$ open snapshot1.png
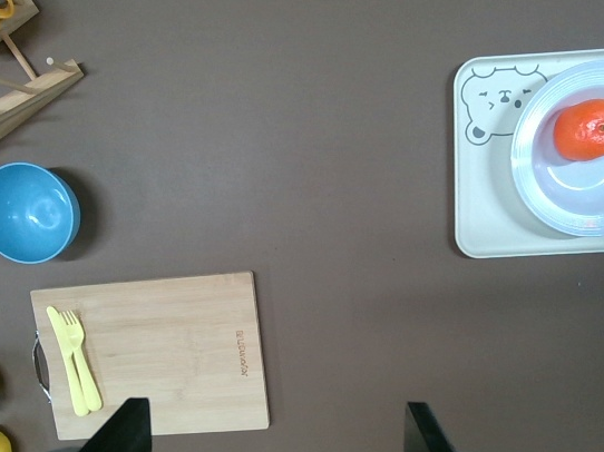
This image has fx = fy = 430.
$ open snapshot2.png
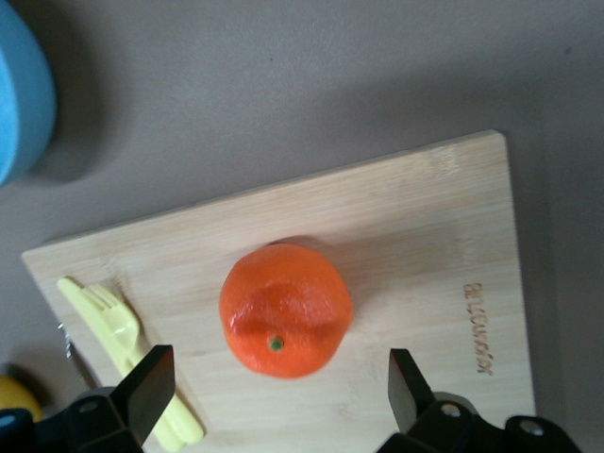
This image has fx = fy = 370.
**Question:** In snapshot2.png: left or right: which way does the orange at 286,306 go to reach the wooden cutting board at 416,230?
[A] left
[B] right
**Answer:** B

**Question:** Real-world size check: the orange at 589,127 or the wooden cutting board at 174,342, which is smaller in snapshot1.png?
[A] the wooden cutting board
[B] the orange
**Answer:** B

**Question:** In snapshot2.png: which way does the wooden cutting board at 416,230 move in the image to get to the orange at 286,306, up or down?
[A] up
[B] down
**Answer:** B

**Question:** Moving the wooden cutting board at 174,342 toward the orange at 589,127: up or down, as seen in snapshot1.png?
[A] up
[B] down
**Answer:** A

